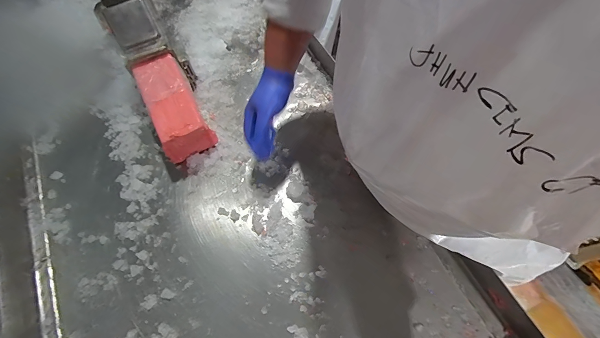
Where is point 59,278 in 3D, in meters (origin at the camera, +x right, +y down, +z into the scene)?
(-0.453, 0.206, 0.576)

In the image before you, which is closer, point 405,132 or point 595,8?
point 595,8

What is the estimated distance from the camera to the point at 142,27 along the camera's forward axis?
62.1 centimetres

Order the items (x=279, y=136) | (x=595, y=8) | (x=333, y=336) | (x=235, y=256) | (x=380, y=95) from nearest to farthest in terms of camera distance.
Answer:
(x=595, y=8), (x=380, y=95), (x=333, y=336), (x=235, y=256), (x=279, y=136)

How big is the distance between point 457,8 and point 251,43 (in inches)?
27.17

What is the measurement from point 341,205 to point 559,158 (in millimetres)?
445

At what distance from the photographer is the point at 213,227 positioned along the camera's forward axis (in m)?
0.597

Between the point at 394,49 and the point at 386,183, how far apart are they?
0.178 m

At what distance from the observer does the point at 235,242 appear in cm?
58.4

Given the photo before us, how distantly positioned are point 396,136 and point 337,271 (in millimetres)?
340

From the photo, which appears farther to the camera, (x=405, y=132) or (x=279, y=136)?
(x=279, y=136)

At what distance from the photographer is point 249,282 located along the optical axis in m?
0.549

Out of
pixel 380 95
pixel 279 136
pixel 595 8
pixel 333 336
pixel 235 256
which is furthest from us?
pixel 279 136

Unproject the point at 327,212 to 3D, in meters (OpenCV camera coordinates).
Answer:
(0.054, 0.084, 0.590)

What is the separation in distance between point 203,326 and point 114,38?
0.572 meters

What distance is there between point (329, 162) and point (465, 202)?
387 mm

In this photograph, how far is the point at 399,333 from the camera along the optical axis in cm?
50.3

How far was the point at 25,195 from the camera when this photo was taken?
63.9cm

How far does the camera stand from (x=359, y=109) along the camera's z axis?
11.91 inches

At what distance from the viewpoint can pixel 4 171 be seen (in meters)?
0.633

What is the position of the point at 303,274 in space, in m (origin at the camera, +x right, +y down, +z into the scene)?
(0.007, 0.190, 0.552)

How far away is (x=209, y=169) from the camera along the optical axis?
2.099 ft

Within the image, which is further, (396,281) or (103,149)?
(103,149)
